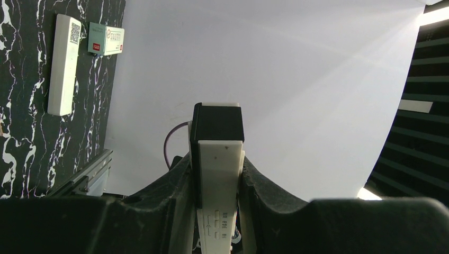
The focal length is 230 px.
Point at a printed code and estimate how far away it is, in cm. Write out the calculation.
Pixel: (75, 27)
Edge pixels: (73, 42), (76, 24)
Span in the image = sqrt((76 - 73)^2 + (42 - 24)^2) = 18 px
Real span ≈ 2.8 cm
Distance = focal length * real span / span in the image = 230 * 2.8 / 18 = 35.8 cm
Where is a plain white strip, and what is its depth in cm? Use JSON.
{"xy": [416, 106], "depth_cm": 207.9}
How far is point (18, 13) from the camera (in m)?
0.259
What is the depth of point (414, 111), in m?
2.106
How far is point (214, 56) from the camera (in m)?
0.727
